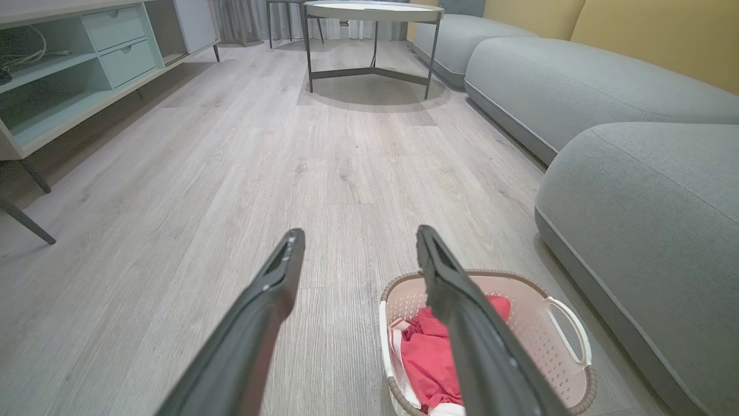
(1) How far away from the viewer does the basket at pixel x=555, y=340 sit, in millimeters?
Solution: Maybe 451 millimeters.
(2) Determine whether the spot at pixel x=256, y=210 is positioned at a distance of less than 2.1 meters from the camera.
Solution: yes
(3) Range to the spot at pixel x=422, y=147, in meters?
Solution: Estimated at 1.235 meters.
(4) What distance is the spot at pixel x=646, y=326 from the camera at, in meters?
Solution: Estimated at 0.442 meters.
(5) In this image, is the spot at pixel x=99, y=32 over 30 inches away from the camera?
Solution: yes
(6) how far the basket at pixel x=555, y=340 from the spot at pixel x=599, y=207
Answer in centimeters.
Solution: ~27.8 centimeters
